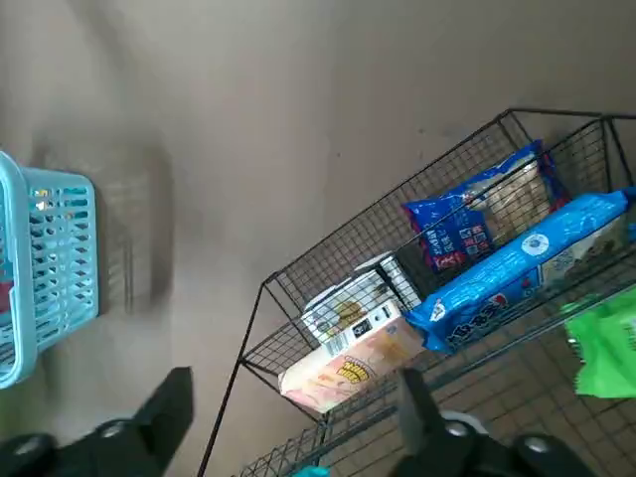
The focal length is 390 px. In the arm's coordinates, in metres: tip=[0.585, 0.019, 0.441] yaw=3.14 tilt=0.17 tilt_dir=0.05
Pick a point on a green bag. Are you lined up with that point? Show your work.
Green bag: at (603, 330)
Going straight down, the gripper lands at: (364, 240)
Error right in the picture ≈ 0.136 m
Error up in the picture ≈ 0.008 m (as if seen from straight overhead; perspective puts the point's pixel below the landing spot)
Picture right, in the arm's axes = (cos(yaw), sin(yaw)) = (cos(3.14), sin(3.14)) = (-1.000, 0.002)
Picture up, in the arm's axes = (-sin(yaw), cos(yaw)) = (-0.002, -1.000)
Move = error right × picture right + error up × picture up = 0.136 × (-1.000, 0.002) + 0.008 × (-0.002, -1.000) = (-0.136, -0.008) m
Goal = tip + move = (0.585, 0.019) + (-0.136, -0.008) = (0.449, 0.011) m
Length of the move = √((-0.136)² + (-0.008)²) = 0.136 m
Lined up (within 0.02 m)? 0.136 ≥ 0.02, so no
